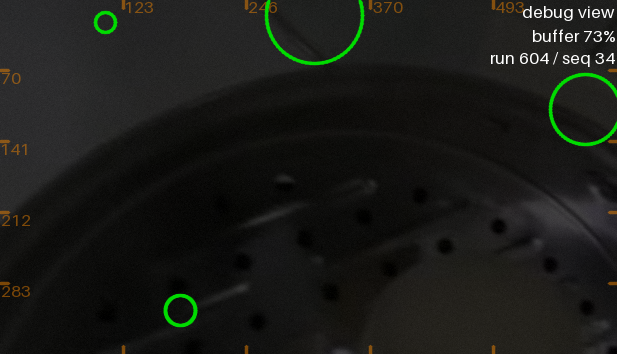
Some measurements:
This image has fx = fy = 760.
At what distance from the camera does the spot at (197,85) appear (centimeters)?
Roughly 45.7 cm.
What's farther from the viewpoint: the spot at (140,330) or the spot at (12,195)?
The spot at (12,195).
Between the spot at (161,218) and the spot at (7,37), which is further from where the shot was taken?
The spot at (7,37).
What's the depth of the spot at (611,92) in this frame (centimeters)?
Roughly 26.7 cm.
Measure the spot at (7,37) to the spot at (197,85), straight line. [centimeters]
Roughly 10.1 cm.
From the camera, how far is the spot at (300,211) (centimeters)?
Roughly 29.5 cm.
